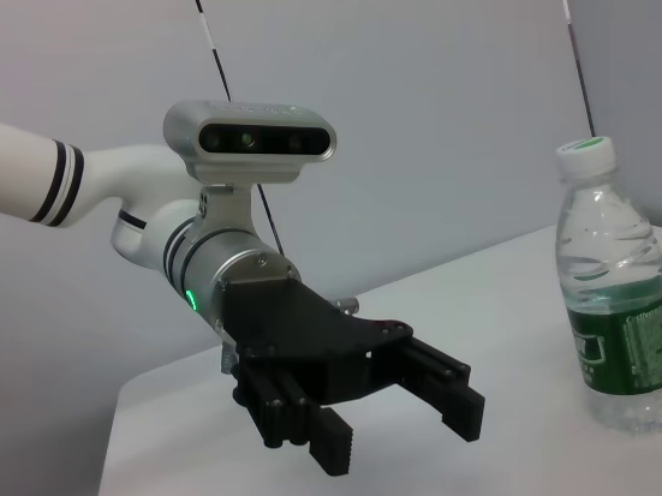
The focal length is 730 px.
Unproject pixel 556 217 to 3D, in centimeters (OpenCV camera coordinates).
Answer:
(28.5, -3.8, 91.4)

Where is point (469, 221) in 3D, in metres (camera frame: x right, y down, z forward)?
(0.171, -0.033, 0.895)

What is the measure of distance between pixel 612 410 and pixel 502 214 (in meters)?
0.472

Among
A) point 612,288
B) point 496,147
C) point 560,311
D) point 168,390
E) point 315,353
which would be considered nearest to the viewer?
point 315,353

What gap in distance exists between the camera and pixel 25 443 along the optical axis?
844 millimetres

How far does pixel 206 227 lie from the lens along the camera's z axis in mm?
441

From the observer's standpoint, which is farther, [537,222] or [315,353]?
[537,222]

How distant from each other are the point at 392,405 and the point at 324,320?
21.9 centimetres

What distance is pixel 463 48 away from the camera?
0.843 m

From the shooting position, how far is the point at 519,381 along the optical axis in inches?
21.88

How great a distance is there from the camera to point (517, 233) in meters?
0.910

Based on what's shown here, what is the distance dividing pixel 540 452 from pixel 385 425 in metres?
0.129

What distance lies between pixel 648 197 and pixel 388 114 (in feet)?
1.030

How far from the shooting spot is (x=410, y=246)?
888mm

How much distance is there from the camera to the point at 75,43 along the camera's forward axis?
76.2cm

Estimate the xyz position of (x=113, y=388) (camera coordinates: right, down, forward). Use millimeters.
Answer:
(-249, 161, 850)

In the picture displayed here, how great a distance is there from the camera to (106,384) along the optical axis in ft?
2.780

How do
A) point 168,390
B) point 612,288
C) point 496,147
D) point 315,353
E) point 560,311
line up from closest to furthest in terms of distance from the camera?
point 315,353 → point 612,288 → point 560,311 → point 168,390 → point 496,147

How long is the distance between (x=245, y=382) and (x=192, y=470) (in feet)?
0.865

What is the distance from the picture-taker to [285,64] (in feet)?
2.656

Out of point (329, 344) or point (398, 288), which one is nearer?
point (329, 344)

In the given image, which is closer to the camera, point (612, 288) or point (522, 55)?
point (612, 288)

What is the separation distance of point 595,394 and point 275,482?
0.747ft
